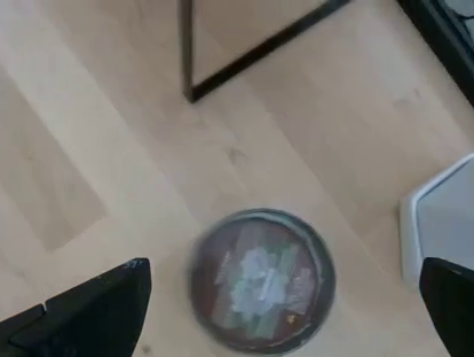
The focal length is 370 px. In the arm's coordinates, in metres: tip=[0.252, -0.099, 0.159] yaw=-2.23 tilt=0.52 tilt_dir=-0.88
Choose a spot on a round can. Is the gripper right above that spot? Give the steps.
Round can: pixel (264, 295)
Going straight down, the gripper lands at: (248, 269)
Error right in the picture ≈ 0.010 m
Error up in the picture ≈ -0.014 m
Picture right, in the arm's axes = (cos(yaw), sin(yaw)) = (cos(-2.23), sin(-2.23)) = (-0.612, -0.790)
Picture up, in the arm's axes = (-sin(yaw), cos(yaw)) = (0.790, -0.612)
Move = error right · picture right + error up · picture up = 0.010 · (-0.612, -0.790) + (-0.014) · (0.790, -0.612) = (-0.017, 0.001) m
Goal = tip + move = (0.252, -0.099) + (-0.017, 0.001) = (0.235, -0.098) m
Length of the move = √((-0.017)² + 0.001²) = 0.017 m
Lined up (within 0.02 m)? 0.017 < 0.02, so yes
